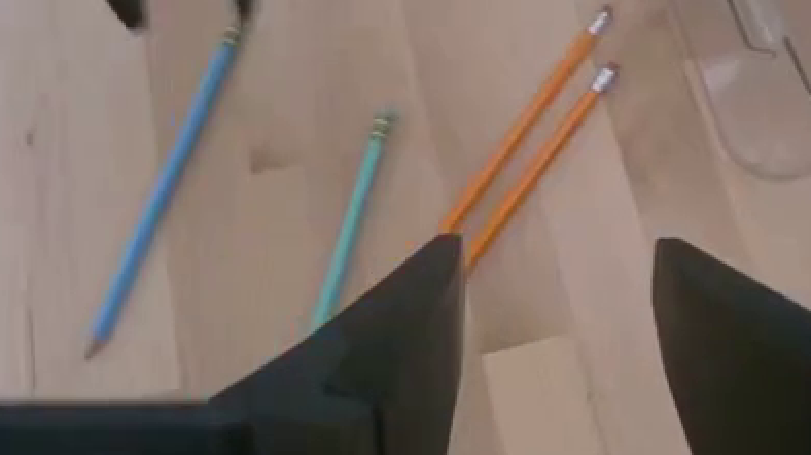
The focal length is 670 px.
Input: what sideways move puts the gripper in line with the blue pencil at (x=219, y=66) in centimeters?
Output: 16 cm left
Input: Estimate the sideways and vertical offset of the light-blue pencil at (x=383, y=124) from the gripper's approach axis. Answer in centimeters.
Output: 7 cm left / 4 cm down
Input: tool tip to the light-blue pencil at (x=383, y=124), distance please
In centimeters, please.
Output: 25 cm
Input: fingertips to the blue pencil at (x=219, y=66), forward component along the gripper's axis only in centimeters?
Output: 25 cm
